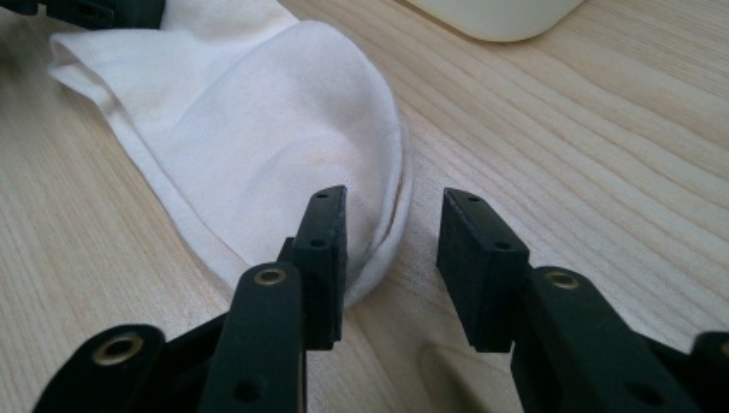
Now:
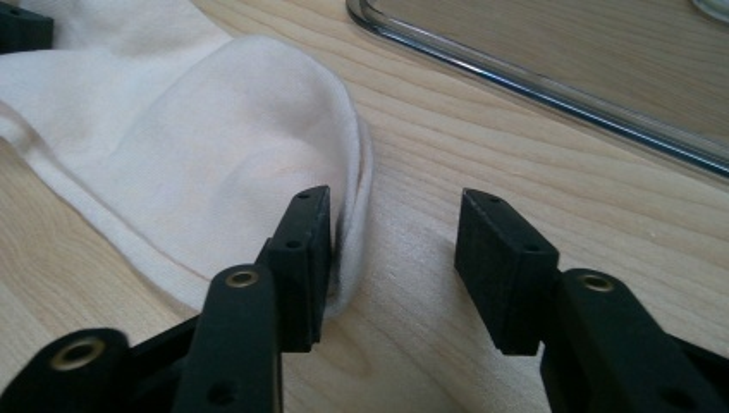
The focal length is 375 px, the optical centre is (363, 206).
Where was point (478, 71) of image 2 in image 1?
out of view
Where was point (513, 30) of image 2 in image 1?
out of view
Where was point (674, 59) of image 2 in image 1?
out of view
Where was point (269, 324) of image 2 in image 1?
on the gripper
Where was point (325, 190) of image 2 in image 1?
on the gripper
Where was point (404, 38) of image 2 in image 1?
out of view
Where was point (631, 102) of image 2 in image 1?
out of view
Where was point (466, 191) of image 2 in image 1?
on the gripper
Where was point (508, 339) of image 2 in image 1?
on the gripper
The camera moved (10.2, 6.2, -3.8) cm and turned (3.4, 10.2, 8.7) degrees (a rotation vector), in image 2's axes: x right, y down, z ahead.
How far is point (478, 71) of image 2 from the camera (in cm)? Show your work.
Match in image 1: out of view, so can't triangulate
Depth by eye ≈ 14.8 cm
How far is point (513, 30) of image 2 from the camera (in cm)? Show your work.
Match in image 1: out of view, so can't triangulate
Depth by eye ≈ 16.1 cm
